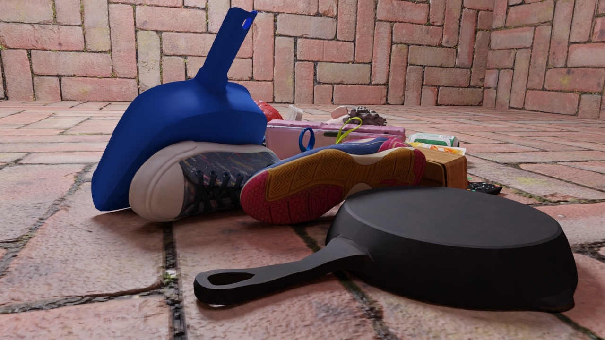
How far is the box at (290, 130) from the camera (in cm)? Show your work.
Opposite edges: (265, 139), (405, 139)
True size parallel to the image plane ≈ 22.9 cm
Apparent size = 405 - 265 = 140 px
Focal length ≈ 430 px
Distance = focal length * true size / apparent size = 430 * 22.9 / 140 = 70.3 cm
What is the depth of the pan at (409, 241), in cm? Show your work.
Opposite edges: (194, 277), (577, 286)
True size parallel to the image plane ≈ 34.5 cm
Apparent size = sqrt((577 - 194)^2 + (286 - 277)^2) = 383 px
Distance = focal length * true size / apparent size = 430 * 34.5 / 383 = 38.7 cm
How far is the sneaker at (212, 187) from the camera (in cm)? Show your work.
Opposite edges: (128, 191), (278, 158)
True size parallel to the image plane ≈ 18.5 cm
Apparent size = sqrt((278 - 128)^2 + (191 - 158)^2) = 154 px
Distance = focal length * true size / apparent size = 430 * 18.5 / 154 = 51.7 cm
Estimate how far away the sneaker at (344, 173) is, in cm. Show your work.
Opposite edges: (242, 209), (418, 149)
True size parallel to the image plane ≈ 22.7 cm
Apparent size = sqrt((418 - 242)^2 + (209 - 149)^2) = 186 px
Distance = focal length * true size / apparent size = 430 * 22.7 / 186 = 52.5 cm
